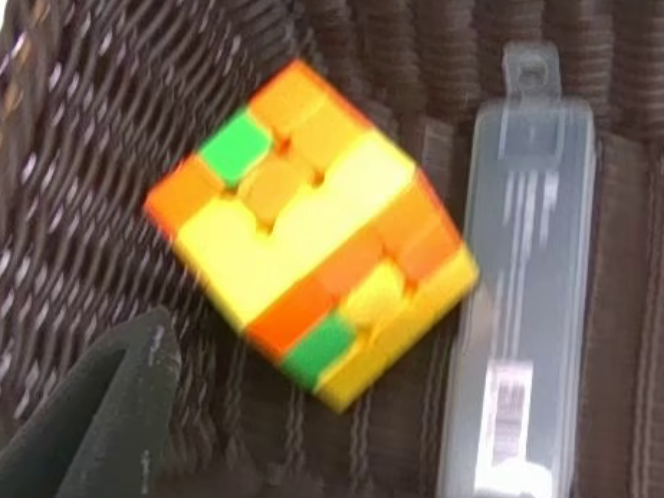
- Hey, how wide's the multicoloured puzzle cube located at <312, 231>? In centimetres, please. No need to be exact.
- 8 cm
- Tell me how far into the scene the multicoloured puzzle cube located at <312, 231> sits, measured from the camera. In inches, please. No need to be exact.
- 9 in
